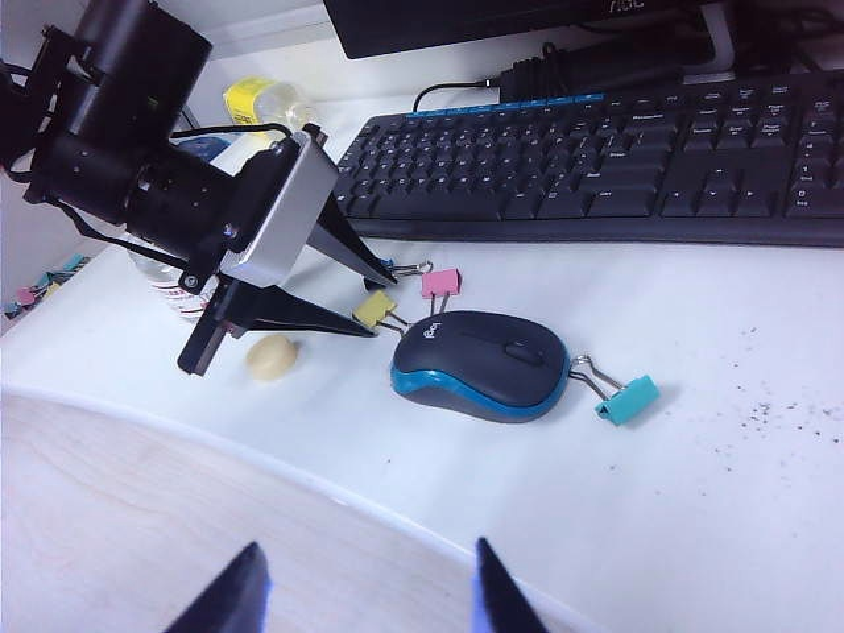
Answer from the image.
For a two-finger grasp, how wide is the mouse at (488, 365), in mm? That'd be about 56 millimetres.
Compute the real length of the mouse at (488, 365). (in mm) Roughly 89 millimetres.
